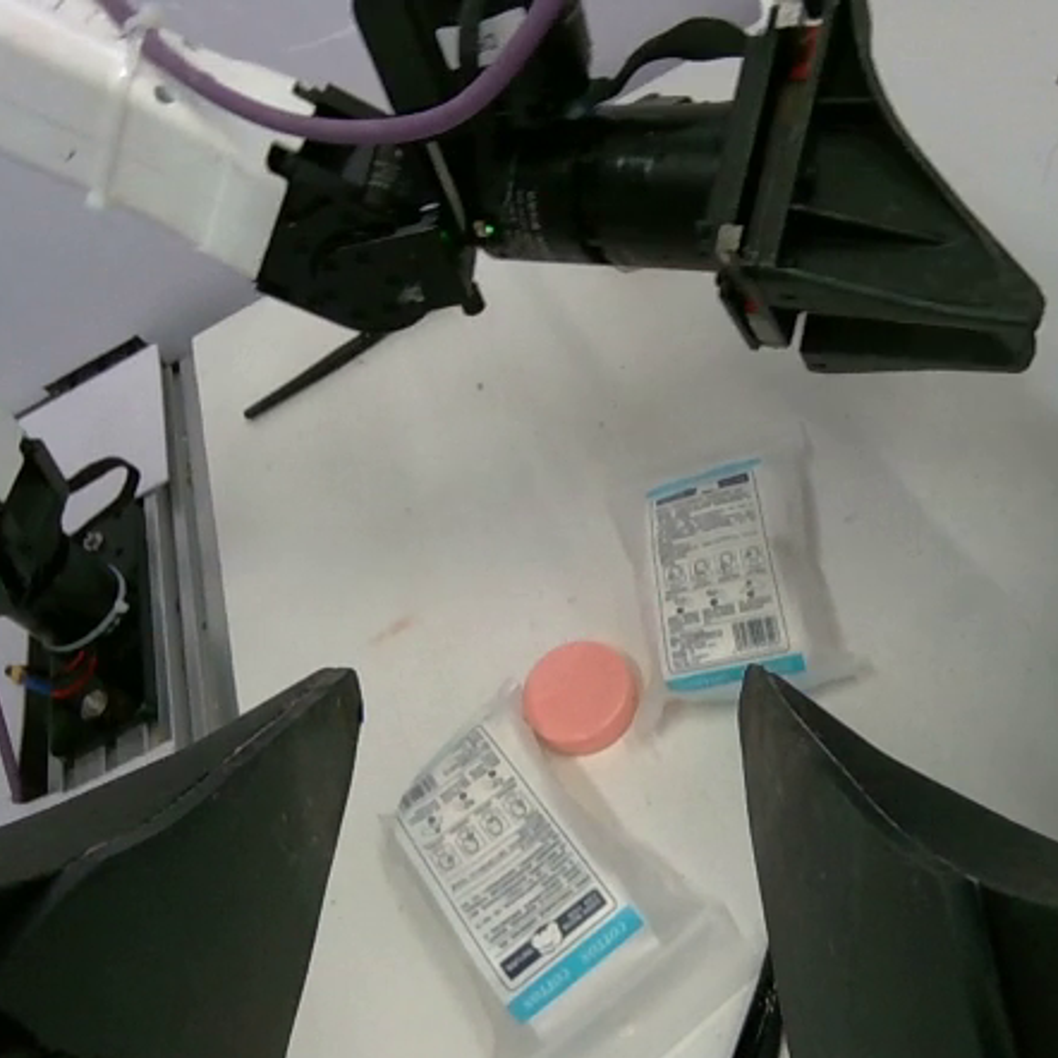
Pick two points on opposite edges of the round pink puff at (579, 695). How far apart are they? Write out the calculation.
Physical span ≈ 5.6 cm
Endpoints: (542, 658), (620, 736)
Apparent span = √((620 - 542)² + (736 - 658)²) = 110 px
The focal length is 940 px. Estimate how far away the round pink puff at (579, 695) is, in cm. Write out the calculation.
Distance = focal length · physical span / apparent span = 940 · 5.6 / 110 = 47.9 cm
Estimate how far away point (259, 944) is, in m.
0.105
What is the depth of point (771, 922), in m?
0.126
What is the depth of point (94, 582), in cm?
58.9
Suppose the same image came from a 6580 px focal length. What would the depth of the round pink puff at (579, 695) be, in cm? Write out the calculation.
Distance = focal length · physical span / apparent span = 6580 · 5.6 / 110 = 335.0 cm
